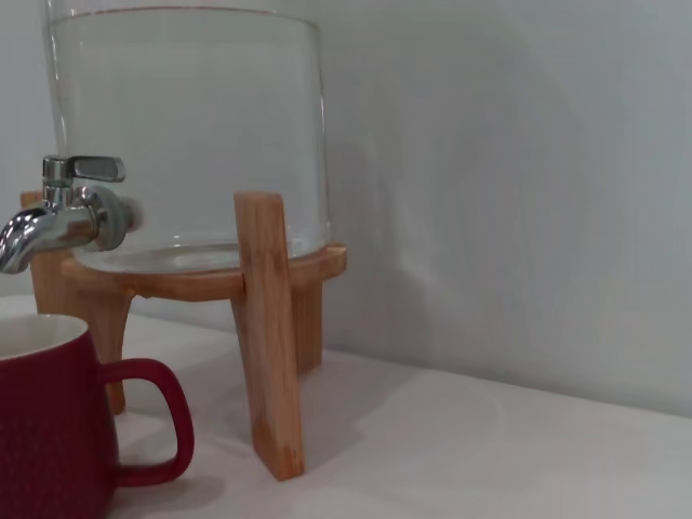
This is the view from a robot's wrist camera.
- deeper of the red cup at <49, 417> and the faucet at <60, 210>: The faucet
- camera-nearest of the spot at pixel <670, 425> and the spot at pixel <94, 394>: The spot at pixel <94, 394>
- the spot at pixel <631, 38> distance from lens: 37.8cm
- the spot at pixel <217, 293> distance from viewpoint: 33.0cm
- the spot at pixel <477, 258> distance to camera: 46.2cm
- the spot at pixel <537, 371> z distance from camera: 45.5cm
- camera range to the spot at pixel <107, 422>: 30.2cm
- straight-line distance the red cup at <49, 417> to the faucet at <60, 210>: 10.4cm
